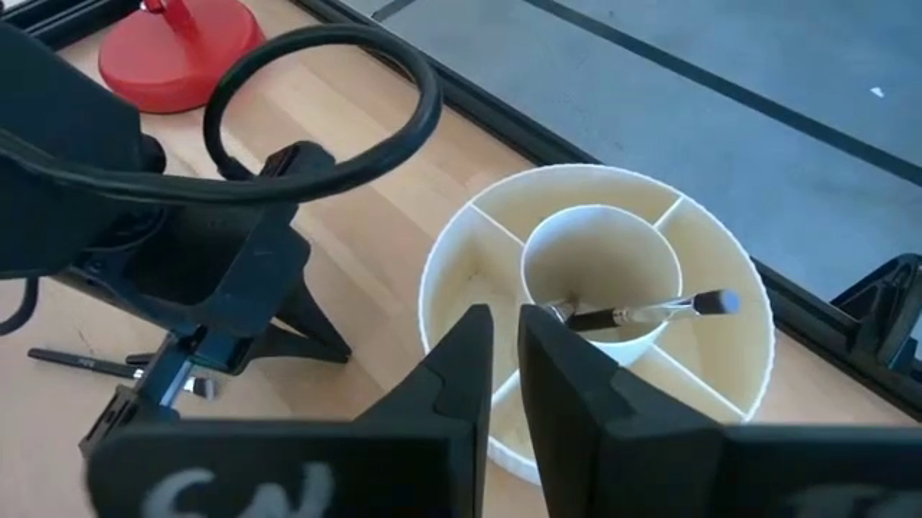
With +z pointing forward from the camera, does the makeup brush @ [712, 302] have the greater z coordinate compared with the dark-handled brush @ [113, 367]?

No

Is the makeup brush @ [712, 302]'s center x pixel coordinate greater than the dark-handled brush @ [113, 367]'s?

Yes

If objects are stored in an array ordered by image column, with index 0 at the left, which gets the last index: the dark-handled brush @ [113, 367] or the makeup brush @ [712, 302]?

The makeup brush

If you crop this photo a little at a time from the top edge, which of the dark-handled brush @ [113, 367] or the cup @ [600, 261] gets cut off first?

The cup

